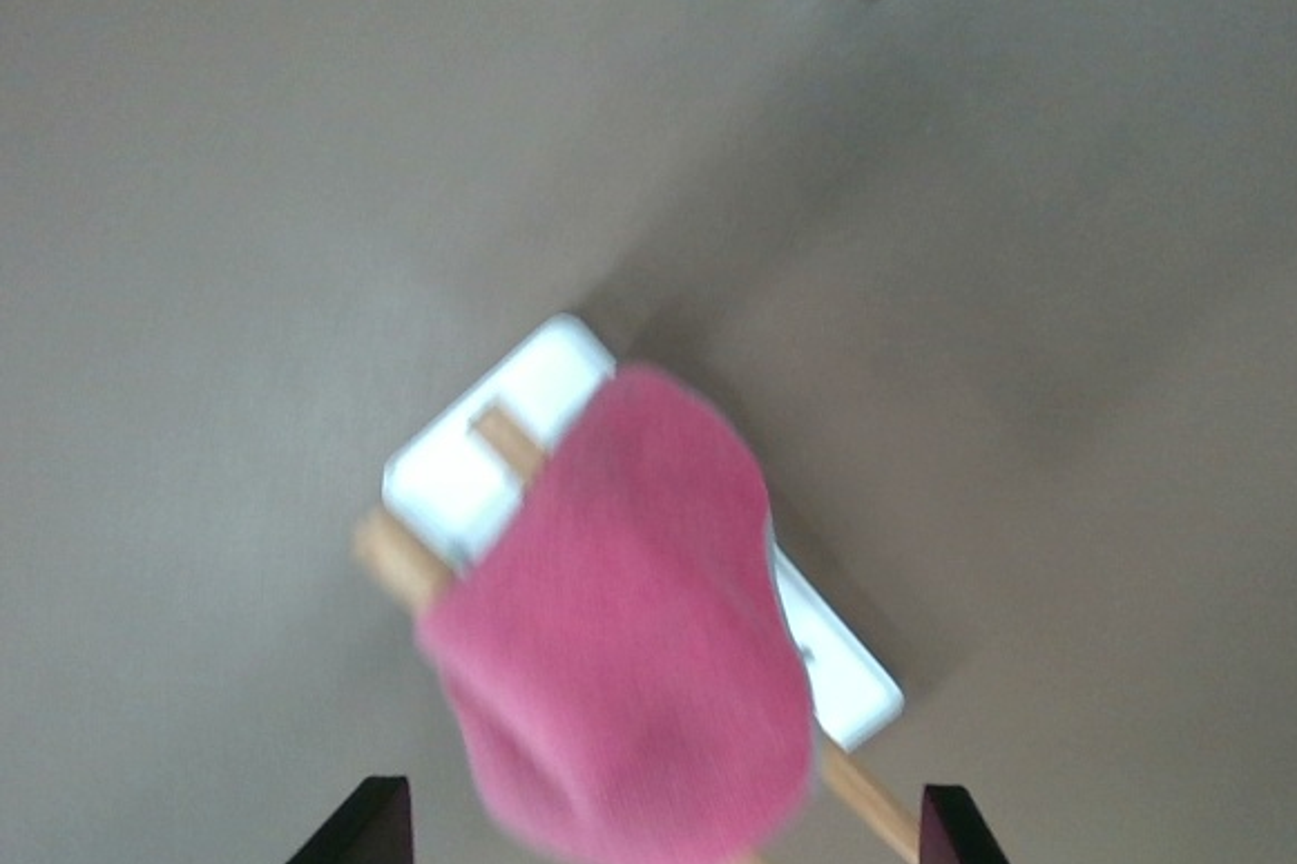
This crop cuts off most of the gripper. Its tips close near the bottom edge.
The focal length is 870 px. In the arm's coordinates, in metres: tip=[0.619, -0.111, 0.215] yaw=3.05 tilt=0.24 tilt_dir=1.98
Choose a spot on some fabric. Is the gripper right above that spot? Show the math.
Fabric: pixel (617, 659)
Where the gripper would land: (647, 636)
Gap right in the image ≈ -0.009 m
Gap up in the image ≈ -0.006 m
Image right, in the arm's axes = (cos(yaw), sin(yaw)) = (cos(3.05), sin(3.05)) = (-0.996, 0.091)
Image up, in the arm's axes = (-sin(yaw), cos(yaw)) = (-0.091, -0.996)
Move = gap right × image right + gap up × image up = -0.009 × (-0.996, 0.091) + (-0.006) × (-0.091, -0.996) = (0.010, 0.005) m
Target = tip + move = (0.619, -0.111) + (0.010, 0.005) = (0.629, -0.106) m
Length of the move = √(0.010² + 0.005²) = 0.011 m
Lined up (within 0.02 m)? 0.011 < 0.02, so yes
